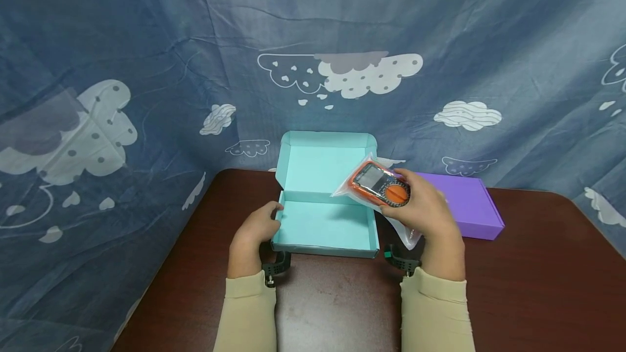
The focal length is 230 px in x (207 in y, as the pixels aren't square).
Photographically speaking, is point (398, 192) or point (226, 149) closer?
point (398, 192)

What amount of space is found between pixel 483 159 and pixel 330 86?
0.44 metres

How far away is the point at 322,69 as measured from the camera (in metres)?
0.45

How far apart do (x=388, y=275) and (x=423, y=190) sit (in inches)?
8.92

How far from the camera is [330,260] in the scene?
0.51 meters

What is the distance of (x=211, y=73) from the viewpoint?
0.48m

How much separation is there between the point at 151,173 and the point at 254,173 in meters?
0.63

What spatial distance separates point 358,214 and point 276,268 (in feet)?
0.86

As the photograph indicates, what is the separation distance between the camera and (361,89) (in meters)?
0.51

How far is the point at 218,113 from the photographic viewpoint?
21.10 inches

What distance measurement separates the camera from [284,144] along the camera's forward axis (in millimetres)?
636

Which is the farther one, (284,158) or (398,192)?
(284,158)

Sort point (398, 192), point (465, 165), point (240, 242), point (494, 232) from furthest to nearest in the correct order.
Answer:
point (465, 165) > point (494, 232) > point (398, 192) > point (240, 242)

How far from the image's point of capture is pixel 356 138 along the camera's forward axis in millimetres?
664

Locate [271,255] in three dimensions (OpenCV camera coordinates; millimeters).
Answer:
(-95, 203, 511)

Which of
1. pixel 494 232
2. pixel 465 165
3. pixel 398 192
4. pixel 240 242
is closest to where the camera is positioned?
pixel 240 242

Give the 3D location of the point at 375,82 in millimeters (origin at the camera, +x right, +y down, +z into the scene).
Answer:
(132, -223, 492)

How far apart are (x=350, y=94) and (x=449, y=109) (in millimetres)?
251

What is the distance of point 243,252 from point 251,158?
395 millimetres

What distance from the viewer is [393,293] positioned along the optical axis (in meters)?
0.46

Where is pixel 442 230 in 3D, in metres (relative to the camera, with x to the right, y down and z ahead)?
(0.200, 0.094, 0.361)

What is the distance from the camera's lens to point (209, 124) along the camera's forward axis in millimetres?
506
